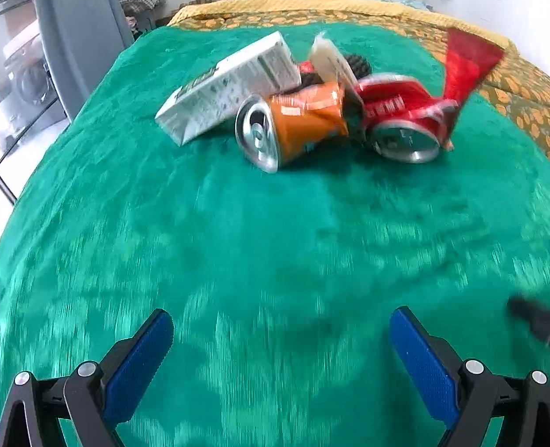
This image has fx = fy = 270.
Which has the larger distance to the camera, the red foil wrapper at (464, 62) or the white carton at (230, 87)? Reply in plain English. Of the red foil wrapper at (464, 62) and the white carton at (230, 87), the more remote from the camera is the white carton.
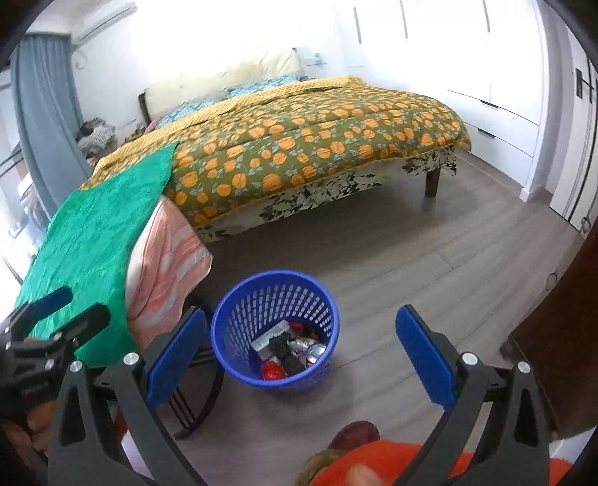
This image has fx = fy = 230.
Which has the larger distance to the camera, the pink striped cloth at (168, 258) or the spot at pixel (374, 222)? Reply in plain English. Of the pink striped cloth at (168, 258) and the spot at pixel (374, 222), the more remote from the camera is the spot at pixel (374, 222).
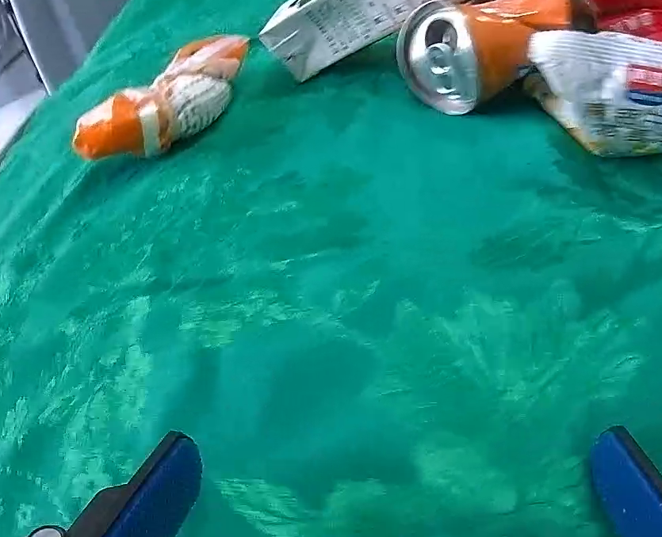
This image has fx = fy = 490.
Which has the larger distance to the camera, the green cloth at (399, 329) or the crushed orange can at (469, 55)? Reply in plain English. Of the green cloth at (399, 329) and the crushed orange can at (469, 55), the more remote from the camera is the crushed orange can.
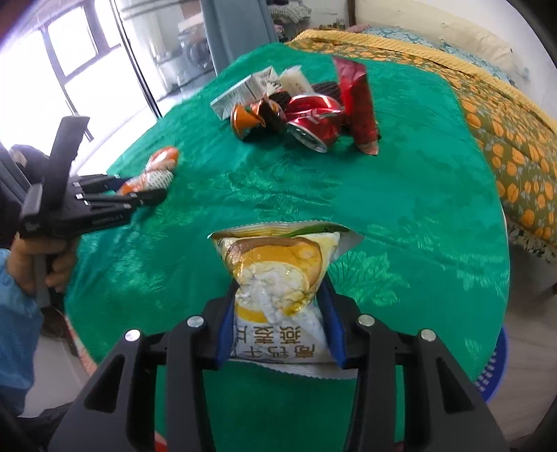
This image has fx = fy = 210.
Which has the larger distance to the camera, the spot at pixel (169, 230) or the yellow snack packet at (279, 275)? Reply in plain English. Of the spot at pixel (169, 230) and the yellow snack packet at (279, 275), the more remote from the camera is the spot at pixel (169, 230).
